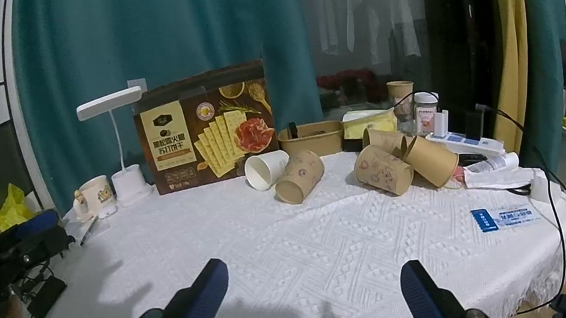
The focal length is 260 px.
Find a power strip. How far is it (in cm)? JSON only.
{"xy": [467, 142], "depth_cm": 51.0}
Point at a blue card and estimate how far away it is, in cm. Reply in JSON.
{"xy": [503, 218], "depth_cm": 31.6}
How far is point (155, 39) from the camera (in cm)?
50.2
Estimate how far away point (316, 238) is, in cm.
37.0
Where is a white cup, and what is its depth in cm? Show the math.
Location: (265, 169)
Endpoints: (264, 153), (271, 187)
Span in pixels = sqrt((271 - 264)^2 + (187 - 153)^2) = 35 px
Actual span ≈ 6.7 cm
Distance from the camera = focal length * actual span / span in pixels = 260 * 6.7 / 35 = 49.8 cm
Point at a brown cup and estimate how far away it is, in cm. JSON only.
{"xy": [300, 181], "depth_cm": 44.0}
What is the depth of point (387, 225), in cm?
36.6
